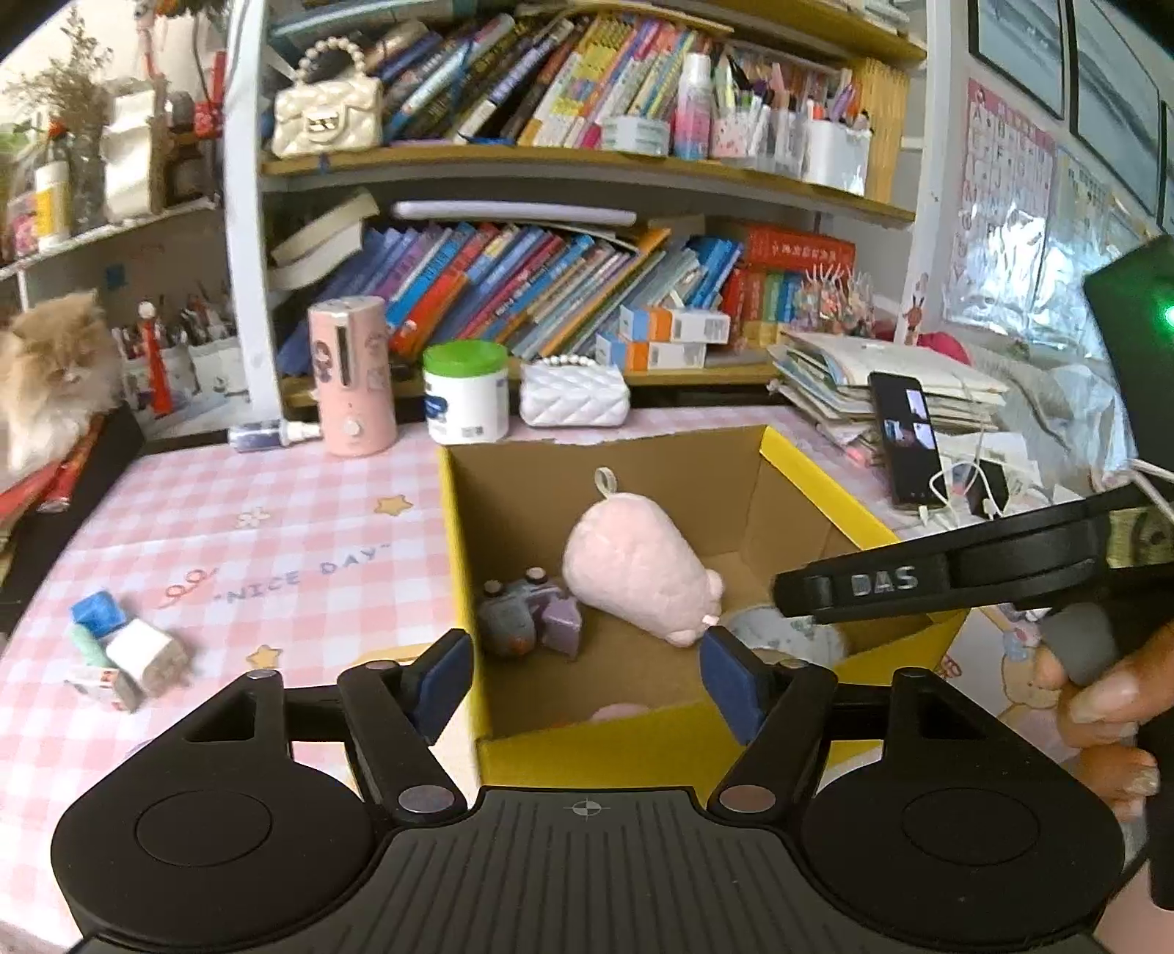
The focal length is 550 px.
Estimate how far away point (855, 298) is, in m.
0.78
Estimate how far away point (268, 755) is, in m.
0.06
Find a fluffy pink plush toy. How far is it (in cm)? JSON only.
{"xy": [629, 564], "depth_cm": 32.5}
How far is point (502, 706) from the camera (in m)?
0.31
